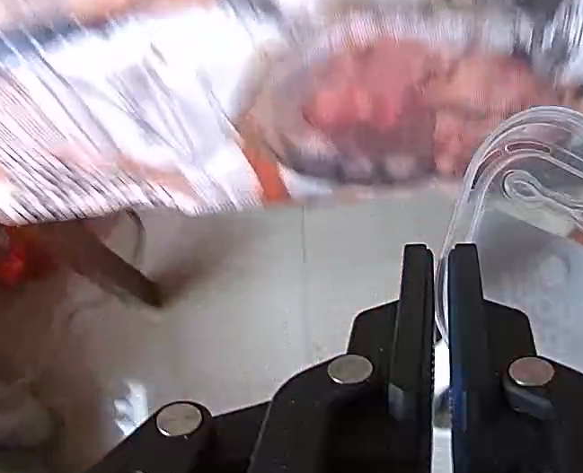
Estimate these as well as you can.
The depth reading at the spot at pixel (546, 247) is 0.147 m.
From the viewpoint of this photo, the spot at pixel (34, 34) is 0.239 m away.
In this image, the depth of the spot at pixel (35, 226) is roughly 0.564 m.
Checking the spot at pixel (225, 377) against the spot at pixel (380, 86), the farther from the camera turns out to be the spot at pixel (225, 377).
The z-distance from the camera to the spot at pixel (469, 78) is 0.247 m.
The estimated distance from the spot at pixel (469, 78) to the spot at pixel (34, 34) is 0.217 m.
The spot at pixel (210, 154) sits 0.327 m from the camera.
